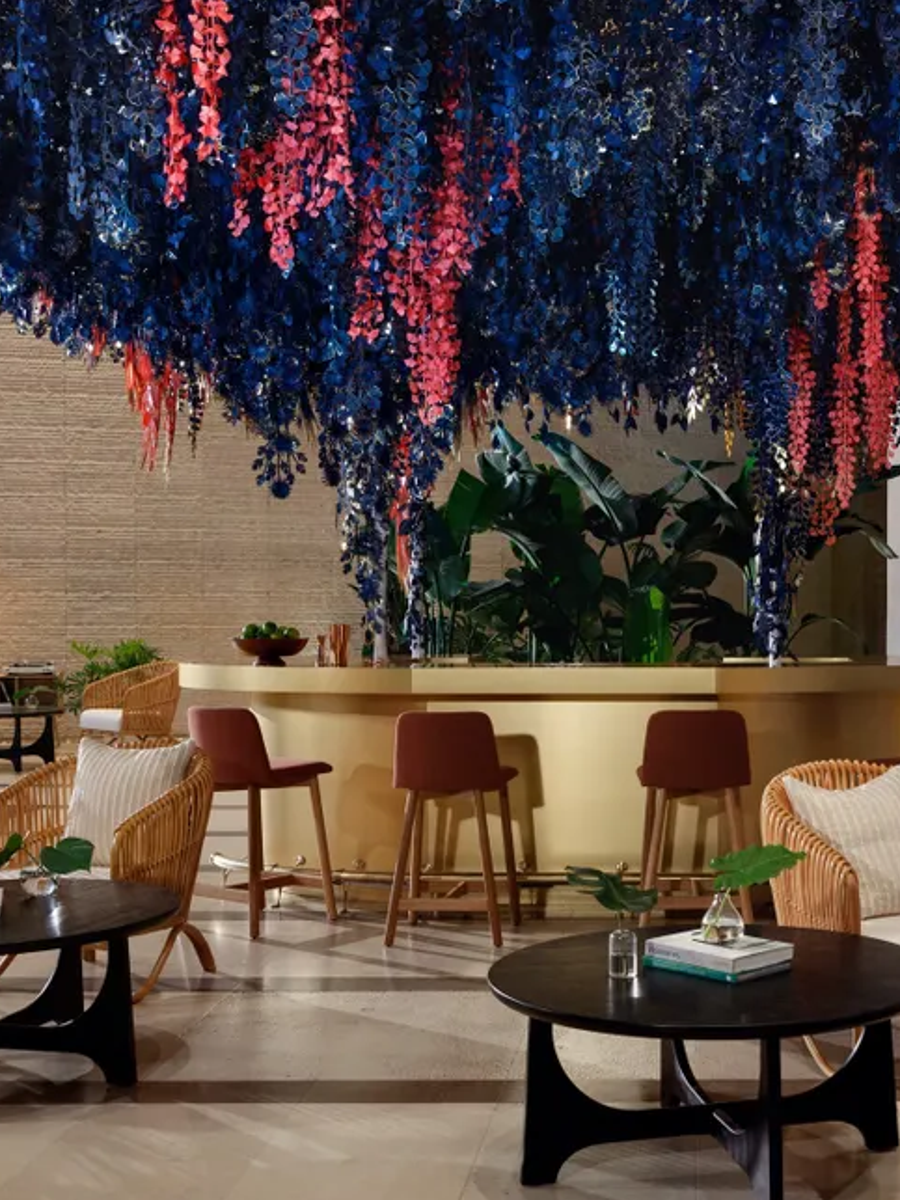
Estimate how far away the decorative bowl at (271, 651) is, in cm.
818.0
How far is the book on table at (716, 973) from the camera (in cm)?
366.2
